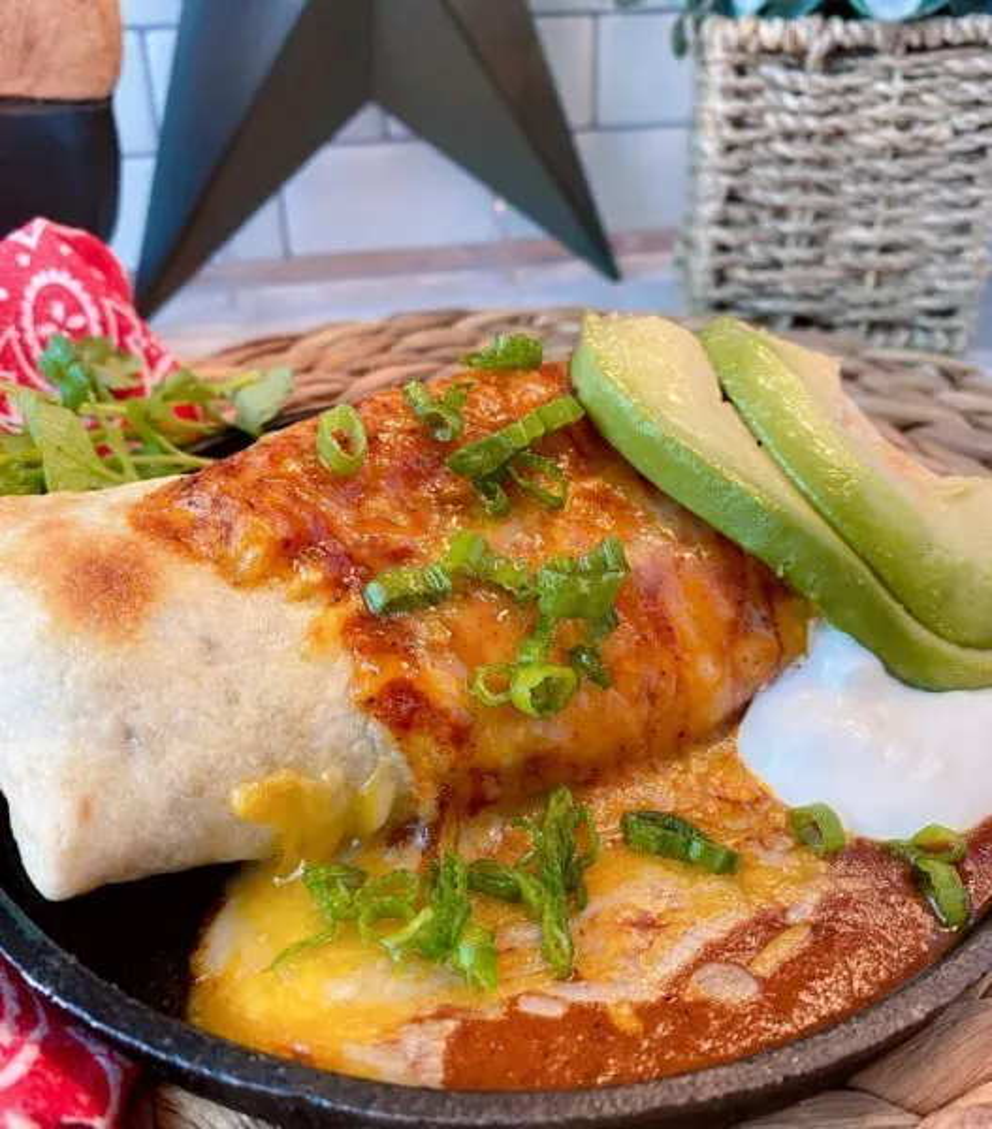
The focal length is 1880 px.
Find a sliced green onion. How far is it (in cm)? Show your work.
Location: (514, 439)
Endpoints: (454, 471), (578, 403)
Size in the image = √((578 - 454)² + (471 - 403)²) = 141 px
Actual size ≈ 2.8 cm
Depth = focal length · actual size / size in the image = 1880 · 2.8 / 141 = 37.3 cm
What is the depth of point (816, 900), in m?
0.36
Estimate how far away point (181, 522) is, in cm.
35.1
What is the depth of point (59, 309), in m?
0.48
